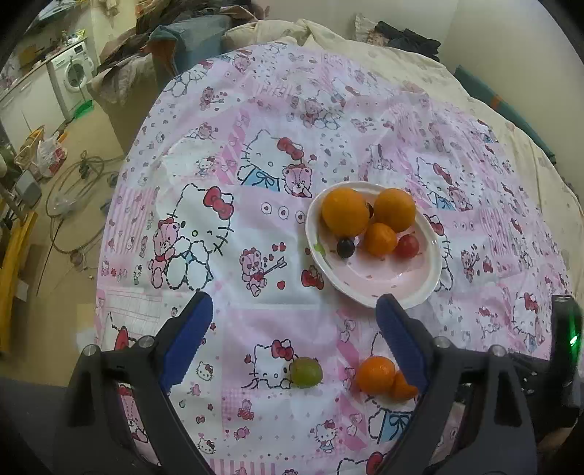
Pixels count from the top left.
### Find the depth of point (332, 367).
0.204 meters.

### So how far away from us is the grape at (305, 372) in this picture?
0.180 meters.

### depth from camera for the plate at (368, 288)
0.252 meters.

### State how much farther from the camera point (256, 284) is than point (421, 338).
0.163 meters.

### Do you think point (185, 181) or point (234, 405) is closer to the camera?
Point (234, 405).

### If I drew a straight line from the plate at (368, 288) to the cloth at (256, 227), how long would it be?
0.152 meters.

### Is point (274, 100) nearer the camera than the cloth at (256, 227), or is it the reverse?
The cloth at (256, 227).

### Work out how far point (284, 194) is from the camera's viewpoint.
0.296 meters.

